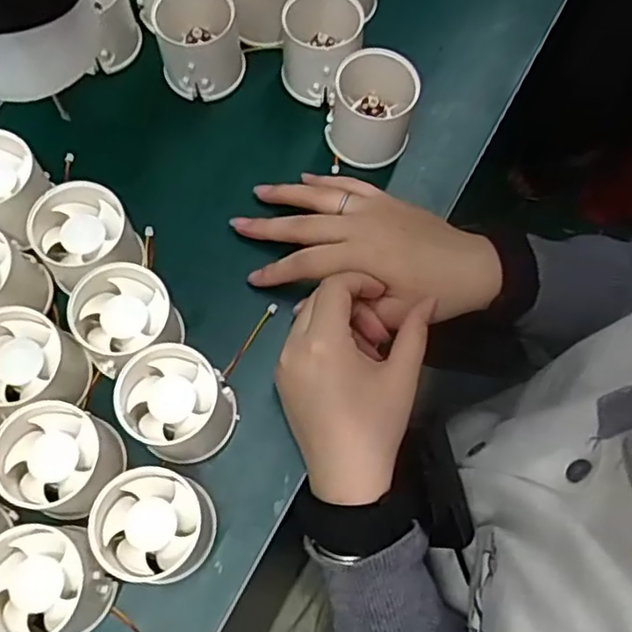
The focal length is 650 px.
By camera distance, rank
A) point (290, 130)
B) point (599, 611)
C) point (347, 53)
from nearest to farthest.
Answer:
point (599, 611)
point (347, 53)
point (290, 130)

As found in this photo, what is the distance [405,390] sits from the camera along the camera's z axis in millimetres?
341

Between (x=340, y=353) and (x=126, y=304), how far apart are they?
0.395 ft

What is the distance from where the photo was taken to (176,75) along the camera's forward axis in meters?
0.430

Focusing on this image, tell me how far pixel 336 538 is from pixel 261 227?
0.609 feet

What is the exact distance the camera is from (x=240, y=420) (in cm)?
37.1

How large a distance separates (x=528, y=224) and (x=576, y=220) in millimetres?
88

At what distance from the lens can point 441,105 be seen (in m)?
0.457

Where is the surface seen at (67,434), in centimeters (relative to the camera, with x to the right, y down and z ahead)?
(-12.6, 6.0, 33.1)

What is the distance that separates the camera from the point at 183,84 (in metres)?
0.435

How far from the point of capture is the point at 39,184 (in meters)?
0.385

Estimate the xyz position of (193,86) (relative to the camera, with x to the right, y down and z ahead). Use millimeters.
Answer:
(-81, -152, 434)

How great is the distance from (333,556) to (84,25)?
26.1 centimetres

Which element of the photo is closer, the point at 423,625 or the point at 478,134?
the point at 423,625

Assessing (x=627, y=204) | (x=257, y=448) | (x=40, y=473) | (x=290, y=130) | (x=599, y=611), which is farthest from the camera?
(x=627, y=204)

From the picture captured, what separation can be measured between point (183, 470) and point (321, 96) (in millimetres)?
256

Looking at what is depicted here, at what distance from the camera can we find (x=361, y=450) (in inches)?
12.88

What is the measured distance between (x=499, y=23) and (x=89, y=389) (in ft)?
1.268

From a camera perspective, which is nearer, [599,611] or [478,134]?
[599,611]

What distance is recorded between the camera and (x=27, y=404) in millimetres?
323

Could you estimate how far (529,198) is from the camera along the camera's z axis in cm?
129.1

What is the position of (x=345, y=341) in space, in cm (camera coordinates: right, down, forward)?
(1.5, 1.3, 32.9)

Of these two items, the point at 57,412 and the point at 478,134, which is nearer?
the point at 57,412
